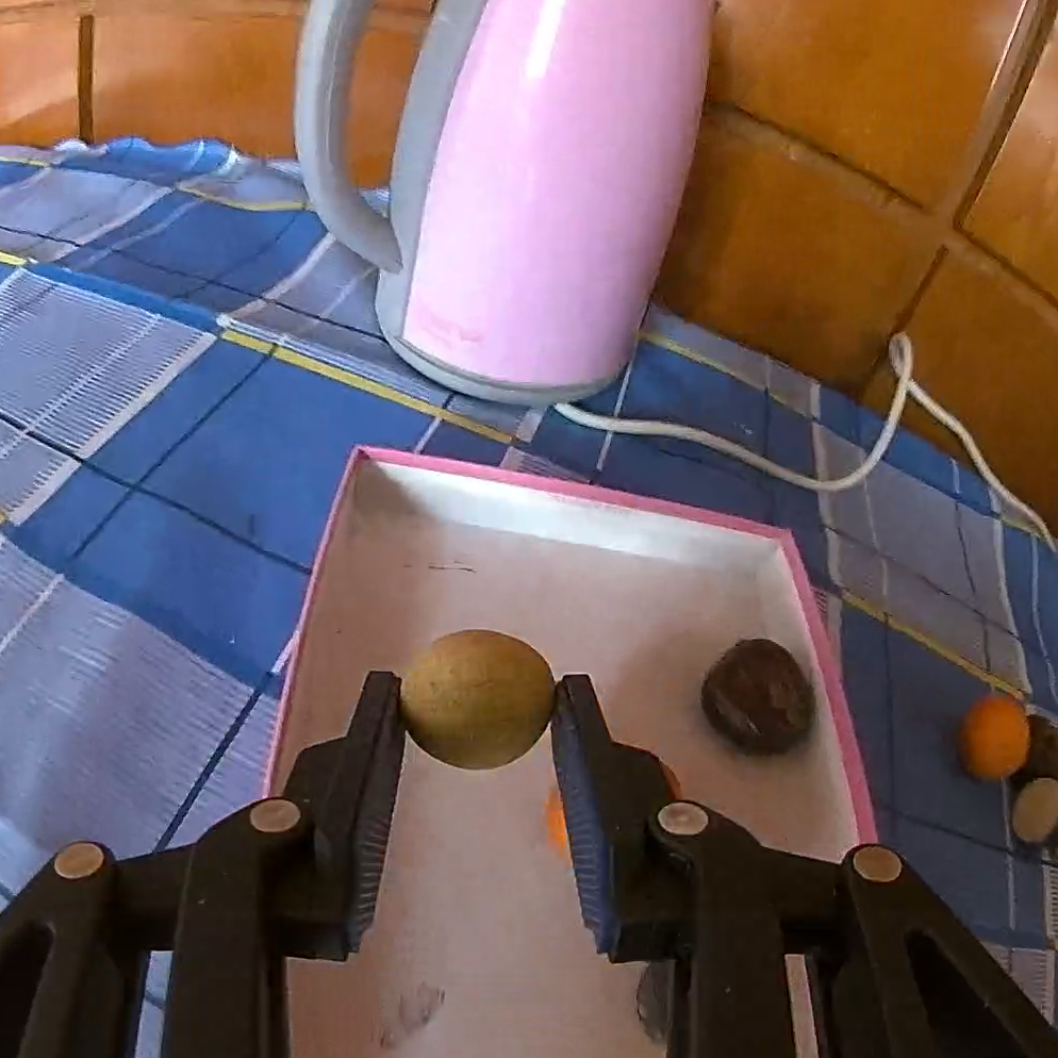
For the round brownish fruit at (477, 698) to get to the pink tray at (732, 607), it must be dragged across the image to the right.
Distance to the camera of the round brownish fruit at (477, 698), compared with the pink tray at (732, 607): closer.
